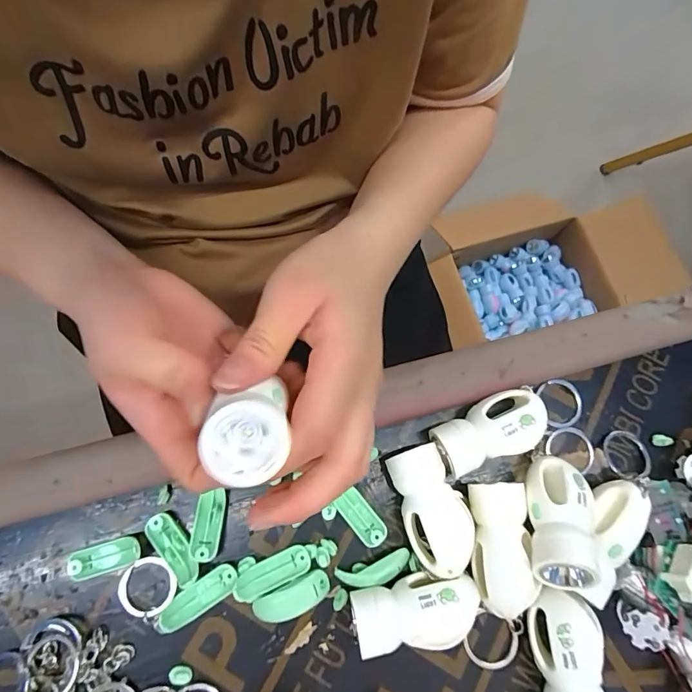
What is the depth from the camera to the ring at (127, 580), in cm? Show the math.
Edges: (147, 556), (147, 619)
Real size parallel to the image plane ≈ 3.4 cm
Size in pixels = 619 - 556 = 63 px
Focal length ≈ 440 px
Depth = focal length × real size / size in pixels = 440 × 3.4 / 63 = 23.7 cm
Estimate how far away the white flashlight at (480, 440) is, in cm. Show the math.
Edges: (442, 457), (545, 405)
Real size parallel to the image plane ≈ 6.6 cm
Size in pixels = √((545 - 442)² + (457 - 405)²) = 115 px
Depth = focal length × real size / size in pixels = 440 × 6.6 / 115 = 25.3 cm
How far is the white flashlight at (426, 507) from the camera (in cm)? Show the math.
Edges: (411, 448), (458, 576)
Real size parallel to the image plane ≈ 7.5 cm
Size in pixels = √((458 - 411)² + (576 - 448)²) = 136 px
Depth = focal length × real size / size in pixels = 440 × 7.5 / 136 = 24.3 cm
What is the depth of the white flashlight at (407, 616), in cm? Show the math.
Edges: (352, 617), (480, 602)
Real size parallel to the image plane ≈ 6.8 cm
Size in pixels = √((480 - 352)² + (617 - 602)²) = 129 px
Depth = focal length × real size / size in pixels = 440 × 6.8 / 129 = 23.2 cm
